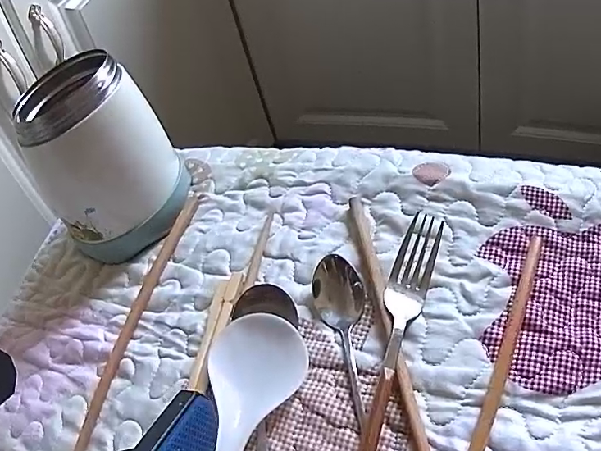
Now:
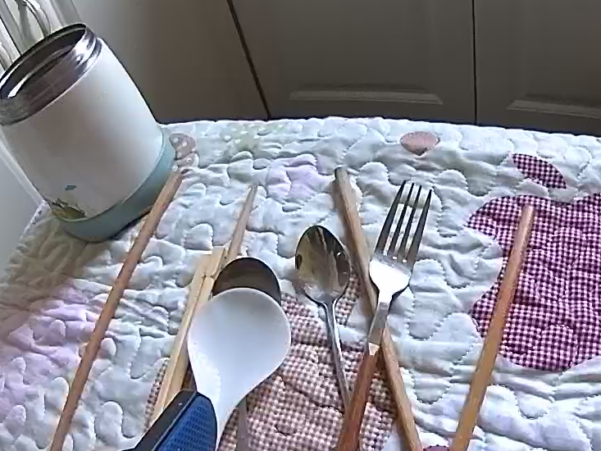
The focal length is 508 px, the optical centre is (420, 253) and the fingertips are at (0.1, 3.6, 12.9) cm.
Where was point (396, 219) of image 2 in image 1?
[410, 248]
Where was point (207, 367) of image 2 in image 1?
[227, 389]
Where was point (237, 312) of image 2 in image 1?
[256, 337]
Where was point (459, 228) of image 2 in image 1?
[470, 257]
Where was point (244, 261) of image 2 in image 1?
[262, 288]
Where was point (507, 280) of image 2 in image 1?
[515, 307]
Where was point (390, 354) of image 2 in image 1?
[405, 378]
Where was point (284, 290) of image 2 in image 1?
[302, 316]
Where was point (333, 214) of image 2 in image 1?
[348, 243]
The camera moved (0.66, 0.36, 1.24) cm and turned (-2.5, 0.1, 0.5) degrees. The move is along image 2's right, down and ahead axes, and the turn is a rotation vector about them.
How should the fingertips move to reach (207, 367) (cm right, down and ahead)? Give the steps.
Match in image 1: (227, 389)
Lens distortion: too large to triangulate
Depth by eye ≈ 23.2 cm
Right of the camera ≈ -10.6 cm
Down from the camera ≈ 5.7 cm
Offset = (right, down, depth) − fingertips = (-10.6, 5.7, 23.2) − (0.1, 3.6, 12.9) = (-10.7, 2.1, 10.3) cm
Between the fingers? no
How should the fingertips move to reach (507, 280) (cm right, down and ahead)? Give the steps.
Match in image 1: (515, 307)
Lens distortion: small
With the camera's turn undone = (515, 307) rotated by (2.5, -0.1, -0.5) degrees = (514, 284)
Disparity in x = 514 − 507 = 7 px, too small to triangulate
Depth by eye ≈ 25.9 cm
Right of the camera = (x − centre x) × depth / focal length = (507 − 420) × 25.9 / 508 = 4.4 cm
Down from the camera = (y − centre y) × depth / focal length = (280 − 253) × 25.9 / 508 = 1.4 cm
Offset = (right, down, depth) − fingertips = (4.4, 1.4, 25.9) − (0.1, 3.6, 12.9) = (4.3, -2.2, 13.0) cm
Between the fingers? no
